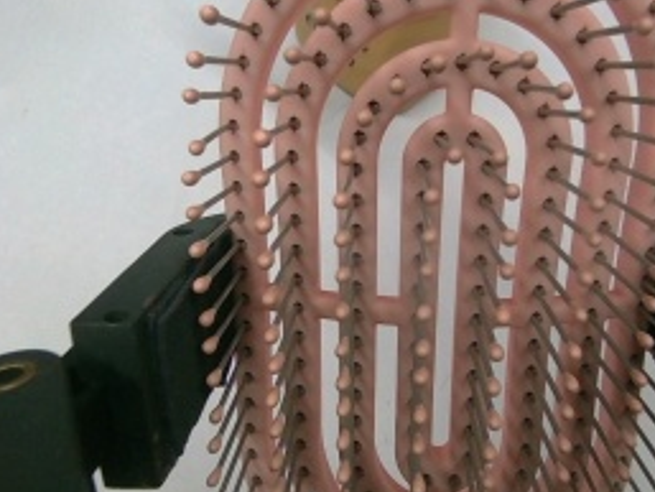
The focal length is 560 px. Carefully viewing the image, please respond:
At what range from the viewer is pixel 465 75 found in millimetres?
71

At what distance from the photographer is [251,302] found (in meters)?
0.083

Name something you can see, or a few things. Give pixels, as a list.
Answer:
- pink vented hairbrush (454, 246)

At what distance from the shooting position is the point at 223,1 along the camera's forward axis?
306 mm

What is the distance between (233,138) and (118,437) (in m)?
0.039

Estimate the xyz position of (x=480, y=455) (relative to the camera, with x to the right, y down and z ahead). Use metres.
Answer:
(0.023, 0.032, 0.082)

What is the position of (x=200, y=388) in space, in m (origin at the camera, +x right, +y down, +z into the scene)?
(-0.017, 0.019, 0.078)

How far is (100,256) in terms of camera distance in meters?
0.241

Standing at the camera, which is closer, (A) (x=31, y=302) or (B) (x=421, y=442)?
(B) (x=421, y=442)

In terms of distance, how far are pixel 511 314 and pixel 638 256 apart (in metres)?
0.020

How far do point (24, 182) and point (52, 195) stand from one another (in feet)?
0.050

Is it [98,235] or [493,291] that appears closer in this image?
[493,291]

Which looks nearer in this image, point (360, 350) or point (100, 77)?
point (360, 350)

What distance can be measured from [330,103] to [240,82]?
0.658ft

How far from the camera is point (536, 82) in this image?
7.0cm

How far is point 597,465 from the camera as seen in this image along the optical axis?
8.0 cm

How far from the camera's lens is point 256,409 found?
0.086 m

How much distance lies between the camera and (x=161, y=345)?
0.219ft
